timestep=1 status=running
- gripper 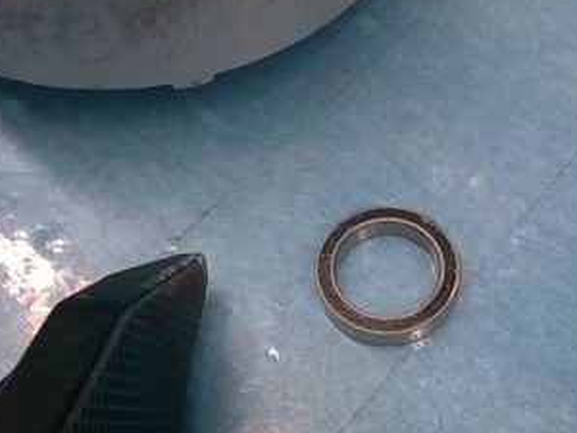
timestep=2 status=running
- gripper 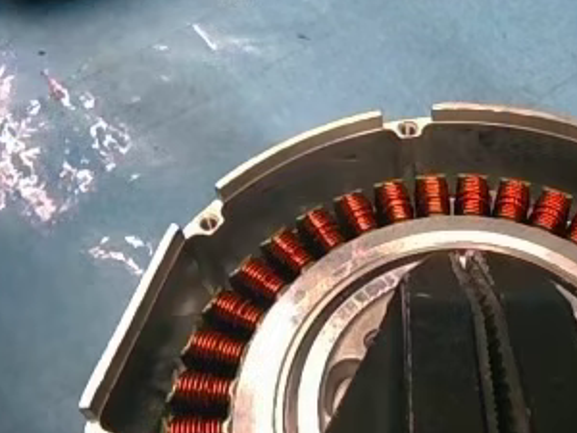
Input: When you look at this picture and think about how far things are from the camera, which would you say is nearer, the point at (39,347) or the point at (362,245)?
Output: The point at (362,245)
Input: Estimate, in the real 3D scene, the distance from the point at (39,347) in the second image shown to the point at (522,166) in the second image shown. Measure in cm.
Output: ~9.3 centimetres
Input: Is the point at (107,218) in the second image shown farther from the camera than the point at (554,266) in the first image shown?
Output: Yes
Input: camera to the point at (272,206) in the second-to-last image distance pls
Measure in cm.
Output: ~12.0 centimetres
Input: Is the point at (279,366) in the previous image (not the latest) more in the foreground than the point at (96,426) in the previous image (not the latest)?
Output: No
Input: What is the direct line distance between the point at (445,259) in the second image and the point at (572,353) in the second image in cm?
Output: ~2.5 centimetres
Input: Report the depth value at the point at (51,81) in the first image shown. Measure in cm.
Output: ~12.2 centimetres
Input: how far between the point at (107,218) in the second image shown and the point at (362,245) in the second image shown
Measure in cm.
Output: ~6.7 centimetres
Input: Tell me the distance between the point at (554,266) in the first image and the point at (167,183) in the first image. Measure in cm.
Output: ~6.1 centimetres
